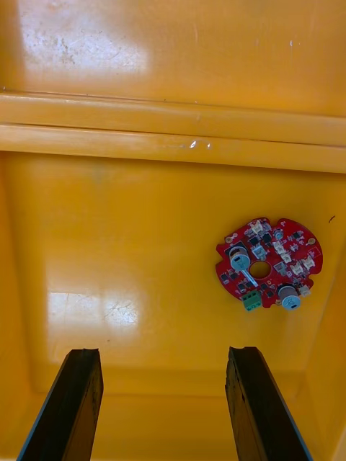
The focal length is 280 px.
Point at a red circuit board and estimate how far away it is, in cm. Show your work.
Location: (290, 252)
Edge pixels: (218, 278), (318, 243)
Span in pixels = sqrt((318 - 218)^2 + (278 - 243)^2) = 106 px
Physical span: about 9.1 cm
Distance from the camera = focal length * physical span / span in pixels = 280 * 9.1 / 106 = 24.0 cm
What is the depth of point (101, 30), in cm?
19.6
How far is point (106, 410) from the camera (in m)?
0.30
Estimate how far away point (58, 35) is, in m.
0.20
